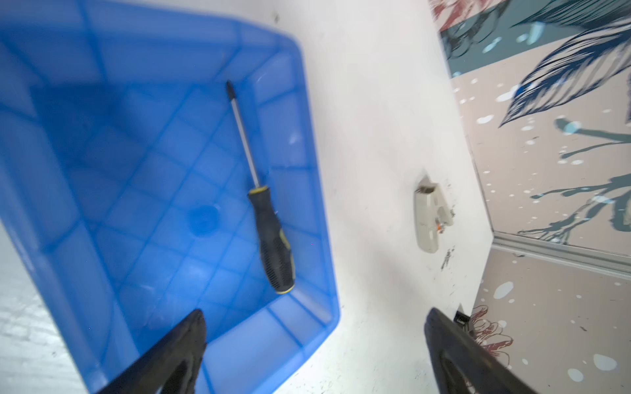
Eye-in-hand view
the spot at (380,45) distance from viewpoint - 27.1 centimetres.
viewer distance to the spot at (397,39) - 29.0 centimetres.
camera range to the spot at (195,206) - 15.7 centimetres.
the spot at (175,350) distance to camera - 7.5 centimetres.
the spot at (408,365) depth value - 40.2 centimetres.
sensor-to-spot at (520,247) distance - 69.1 centimetres.
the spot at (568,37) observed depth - 32.4 centimetres.
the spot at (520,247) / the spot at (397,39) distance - 75.6 centimetres.
